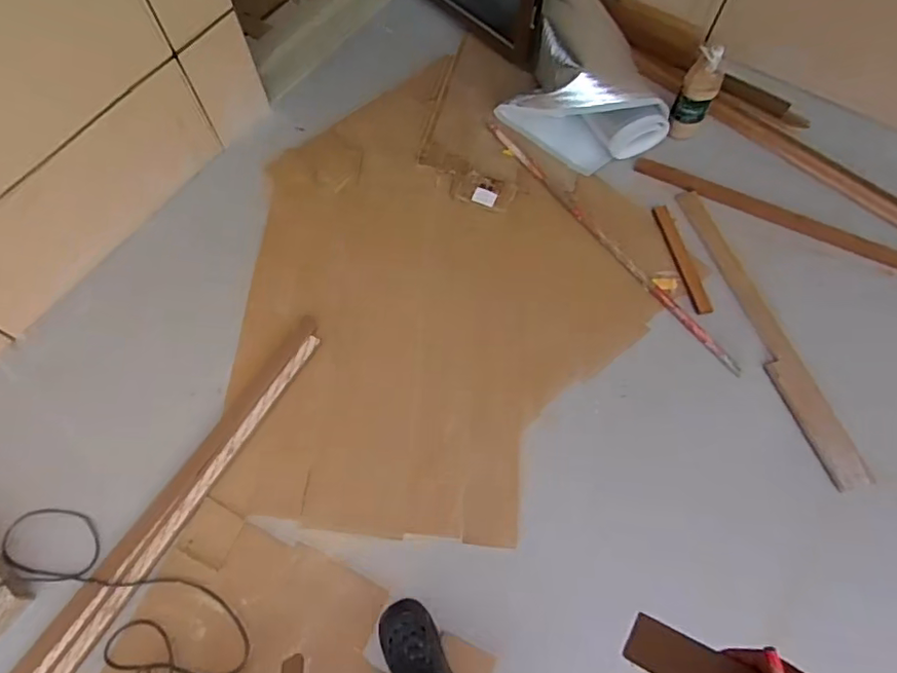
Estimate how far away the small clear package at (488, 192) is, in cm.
182.0
